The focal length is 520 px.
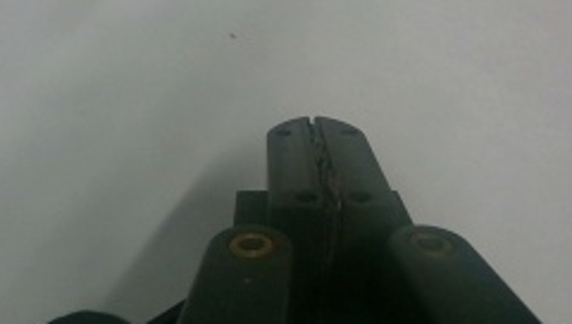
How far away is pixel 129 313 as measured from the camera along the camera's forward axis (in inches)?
4.50

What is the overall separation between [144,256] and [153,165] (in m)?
0.022

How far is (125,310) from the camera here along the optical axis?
0.114 meters

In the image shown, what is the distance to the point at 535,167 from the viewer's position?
0.136m

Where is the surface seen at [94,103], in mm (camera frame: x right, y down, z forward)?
(-49, -15, 128)

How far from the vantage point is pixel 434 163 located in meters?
0.133

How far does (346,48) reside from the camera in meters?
0.140

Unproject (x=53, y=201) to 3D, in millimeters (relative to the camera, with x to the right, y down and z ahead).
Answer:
(-55, 9, 119)

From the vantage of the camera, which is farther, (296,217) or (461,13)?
(461,13)

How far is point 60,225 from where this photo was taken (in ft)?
0.387

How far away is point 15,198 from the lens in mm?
119

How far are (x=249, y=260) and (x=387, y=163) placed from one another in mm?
71

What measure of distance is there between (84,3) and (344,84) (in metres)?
0.074

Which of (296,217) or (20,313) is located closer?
(296,217)

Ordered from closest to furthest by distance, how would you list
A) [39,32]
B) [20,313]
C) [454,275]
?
[454,275], [20,313], [39,32]

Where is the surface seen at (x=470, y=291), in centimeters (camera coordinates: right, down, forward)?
(2.2, 1.6, 6.4)

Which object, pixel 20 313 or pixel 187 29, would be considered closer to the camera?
pixel 20 313

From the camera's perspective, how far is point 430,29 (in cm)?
14.5

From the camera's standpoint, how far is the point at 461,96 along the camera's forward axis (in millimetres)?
140

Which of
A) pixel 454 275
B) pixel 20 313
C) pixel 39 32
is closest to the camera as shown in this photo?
pixel 454 275

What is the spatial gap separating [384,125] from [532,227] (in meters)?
0.044

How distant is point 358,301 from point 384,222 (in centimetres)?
1.3

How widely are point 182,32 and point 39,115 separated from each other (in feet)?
0.140
